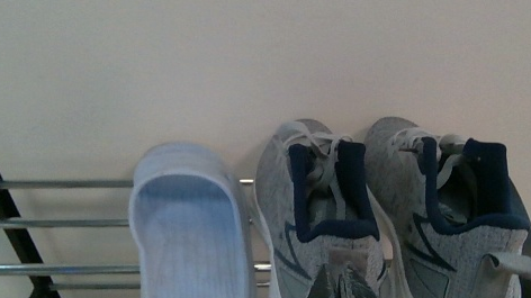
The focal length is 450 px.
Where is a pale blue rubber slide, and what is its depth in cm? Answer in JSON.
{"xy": [186, 209], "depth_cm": 39.0}
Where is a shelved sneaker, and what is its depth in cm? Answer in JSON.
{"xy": [459, 243], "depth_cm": 23.5}
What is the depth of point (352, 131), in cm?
46.6
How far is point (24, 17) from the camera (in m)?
0.383
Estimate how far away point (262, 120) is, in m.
0.453
